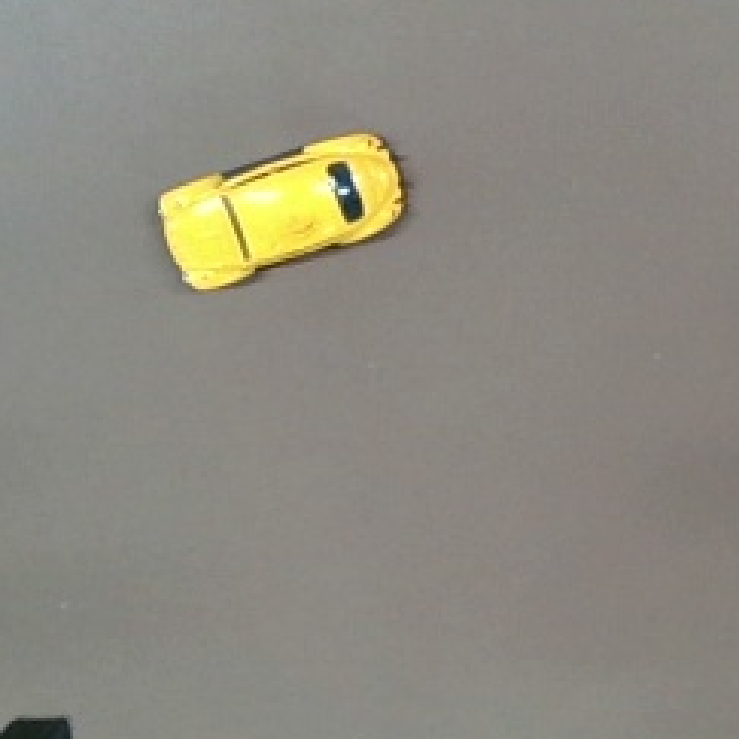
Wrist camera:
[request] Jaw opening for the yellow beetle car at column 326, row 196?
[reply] 4.4 centimetres
